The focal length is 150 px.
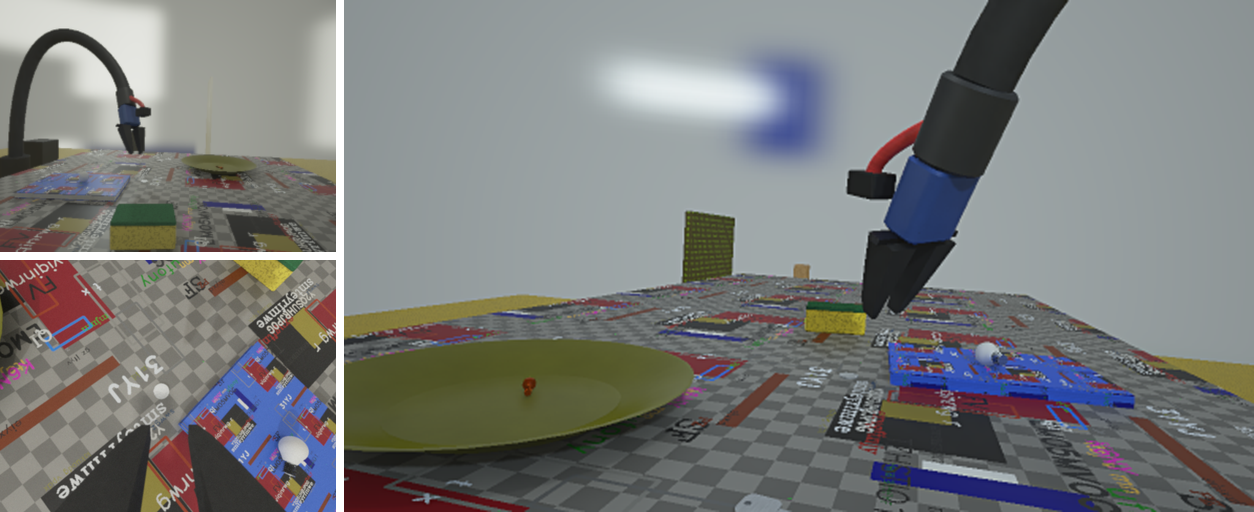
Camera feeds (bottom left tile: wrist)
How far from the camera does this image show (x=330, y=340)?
0.724 ft

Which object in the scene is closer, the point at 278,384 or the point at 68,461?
the point at 68,461

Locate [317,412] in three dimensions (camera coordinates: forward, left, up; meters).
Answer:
(0.183, -0.186, -0.033)

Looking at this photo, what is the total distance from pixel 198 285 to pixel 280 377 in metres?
0.168

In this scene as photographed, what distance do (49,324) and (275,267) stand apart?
0.303 m

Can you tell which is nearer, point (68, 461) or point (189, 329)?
point (68, 461)

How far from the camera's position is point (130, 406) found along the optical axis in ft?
0.561

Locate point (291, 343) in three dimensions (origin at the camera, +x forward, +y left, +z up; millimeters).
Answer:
(212, -177, 61)

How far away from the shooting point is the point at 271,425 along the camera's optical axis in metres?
0.173

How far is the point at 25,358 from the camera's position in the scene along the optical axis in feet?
0.550

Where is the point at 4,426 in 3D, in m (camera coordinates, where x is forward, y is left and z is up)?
(0.153, 0.169, -0.042)

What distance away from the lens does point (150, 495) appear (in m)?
0.157

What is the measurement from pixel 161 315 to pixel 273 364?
0.159 meters

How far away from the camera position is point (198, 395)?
182 millimetres

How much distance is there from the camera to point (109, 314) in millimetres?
189

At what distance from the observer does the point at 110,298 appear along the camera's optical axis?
193mm

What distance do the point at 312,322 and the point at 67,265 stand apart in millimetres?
360

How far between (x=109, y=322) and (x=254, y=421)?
21.2 cm

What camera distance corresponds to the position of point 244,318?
0.692 ft

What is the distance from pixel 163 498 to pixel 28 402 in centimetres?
17.7
